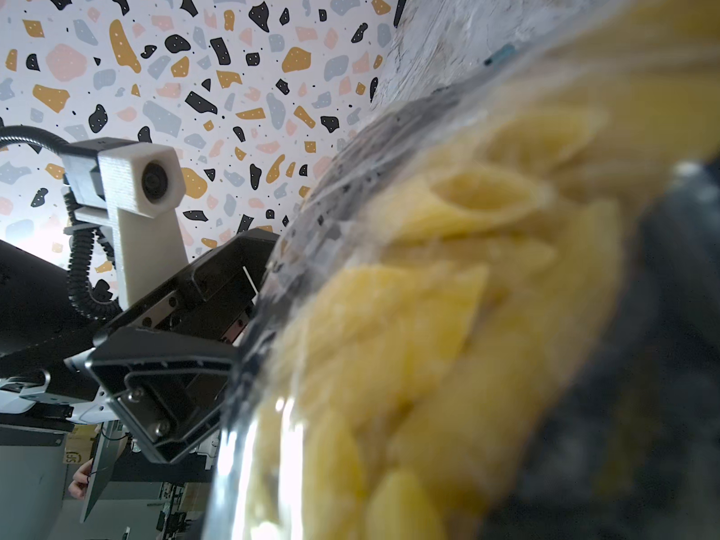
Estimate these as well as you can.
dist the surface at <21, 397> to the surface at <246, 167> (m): 0.525
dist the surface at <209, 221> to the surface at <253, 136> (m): 0.198
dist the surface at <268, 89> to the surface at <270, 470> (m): 0.688
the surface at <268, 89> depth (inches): 23.8
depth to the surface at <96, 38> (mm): 496
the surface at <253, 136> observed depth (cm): 62.5
